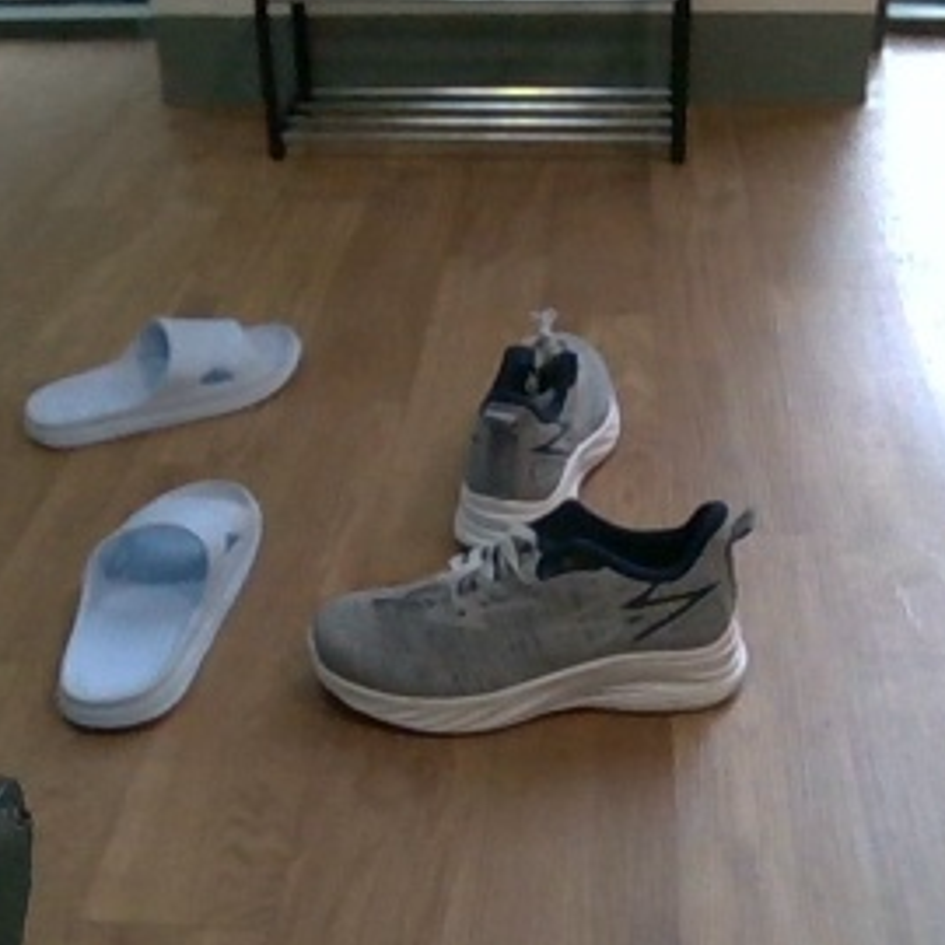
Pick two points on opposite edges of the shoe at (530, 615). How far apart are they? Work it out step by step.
True size ≈ 25.1 cm
Edge pixels: (314, 638), (732, 595)
Apparent size = √((732 - 314)² + (638 - 595)²) = 420 px
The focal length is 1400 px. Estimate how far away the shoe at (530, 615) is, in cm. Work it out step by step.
Depth = focal length · true size / apparent size = 1400 · 25.1 / 420 = 83.7 cm
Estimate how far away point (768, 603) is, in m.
0.920
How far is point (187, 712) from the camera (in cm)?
83.6
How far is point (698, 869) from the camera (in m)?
0.731
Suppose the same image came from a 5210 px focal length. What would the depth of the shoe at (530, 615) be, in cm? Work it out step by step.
Depth = focal length · true size / apparent size = 5210 · 25.1 / 420 = 311.4 cm
